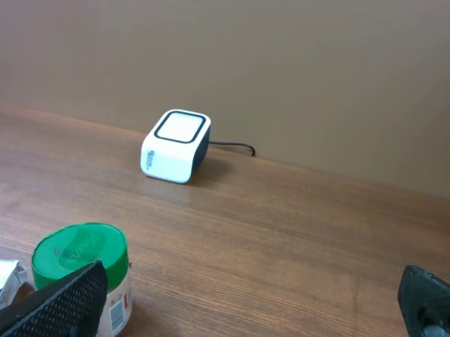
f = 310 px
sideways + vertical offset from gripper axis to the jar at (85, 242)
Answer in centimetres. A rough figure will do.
Move 13 centimetres left and 8 centimetres down.

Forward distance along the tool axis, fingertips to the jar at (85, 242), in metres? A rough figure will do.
0.12 metres forward.

